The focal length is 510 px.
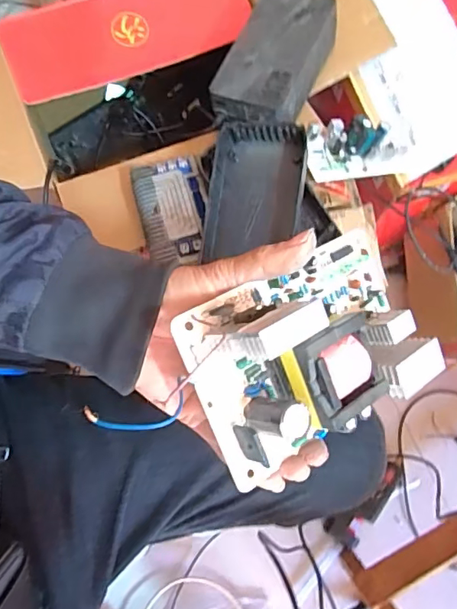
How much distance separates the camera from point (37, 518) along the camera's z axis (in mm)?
427

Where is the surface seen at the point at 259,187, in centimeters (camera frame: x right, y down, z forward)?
(3.7, -13.9, 63.5)

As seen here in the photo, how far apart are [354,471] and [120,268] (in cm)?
26.7

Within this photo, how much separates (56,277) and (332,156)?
474mm

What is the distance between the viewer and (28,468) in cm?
42.8

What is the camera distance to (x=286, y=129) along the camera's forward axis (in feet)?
1.942

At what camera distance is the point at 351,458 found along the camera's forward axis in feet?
1.450

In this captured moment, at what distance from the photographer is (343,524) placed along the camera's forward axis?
0.821 meters

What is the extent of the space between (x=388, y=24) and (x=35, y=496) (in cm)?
73.7

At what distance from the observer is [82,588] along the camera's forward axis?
1.415 ft

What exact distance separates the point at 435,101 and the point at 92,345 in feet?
1.977

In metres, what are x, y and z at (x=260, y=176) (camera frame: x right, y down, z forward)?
(0.038, -0.151, 0.629)

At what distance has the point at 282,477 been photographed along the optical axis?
308 millimetres

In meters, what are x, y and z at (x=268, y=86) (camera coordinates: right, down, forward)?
(0.050, -0.270, 0.660)

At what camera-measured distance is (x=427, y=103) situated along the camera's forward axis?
711 mm

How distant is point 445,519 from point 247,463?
25.87 inches

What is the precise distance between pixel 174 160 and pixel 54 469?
400 millimetres

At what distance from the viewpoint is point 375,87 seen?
0.746m
